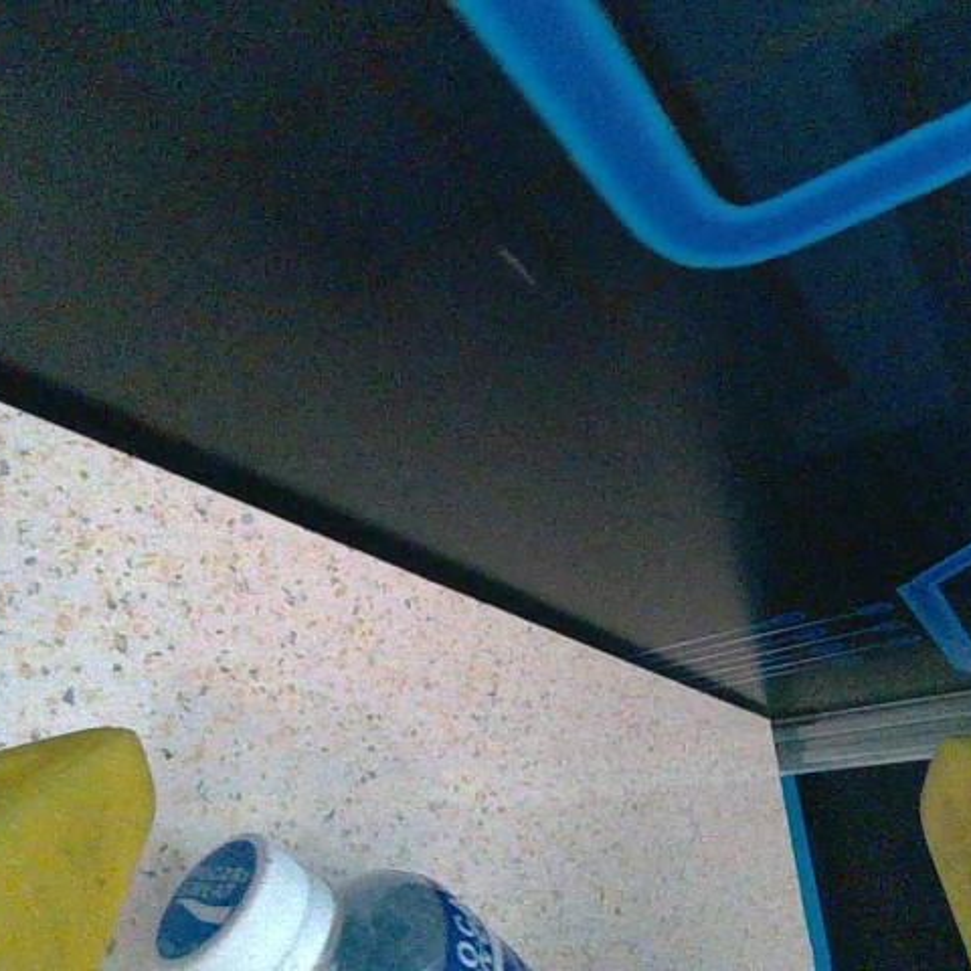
Input: If I want the fingers aimed exactly at the bottle at (247, 911), how do I shift them without going forward?
Output: 5.5 centimetres left; 6.8 centimetres down
Input: If I want the fingers aimed exactly at the blue label at (211, 891), how do I shift them without going forward?
Output: 6.5 centimetres left; 7.3 centimetres down
Input: how far forward must the claw go to be level with the bottle at (247, 911)
Output: ~2.8 centimetres
Input: the depth at the blue label at (211, 891)?
Output: ~15.8 centimetres
